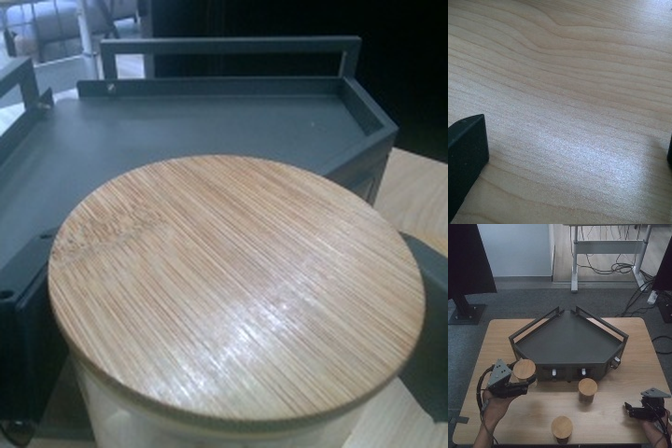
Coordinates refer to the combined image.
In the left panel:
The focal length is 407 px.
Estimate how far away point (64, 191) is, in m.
0.245
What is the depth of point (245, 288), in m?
0.067
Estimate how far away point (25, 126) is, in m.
0.308
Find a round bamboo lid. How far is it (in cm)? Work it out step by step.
Pixel: (238, 280)
Edges: (51, 301), (424, 301)
Apparent span = 424 - 51 = 373 px
Real span ≈ 6.0 cm
Distance = focal length · real span / apparent span = 407 · 6.0 / 373 = 6.5 cm
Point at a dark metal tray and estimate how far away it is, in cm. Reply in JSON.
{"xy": [163, 131], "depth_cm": 31.4}
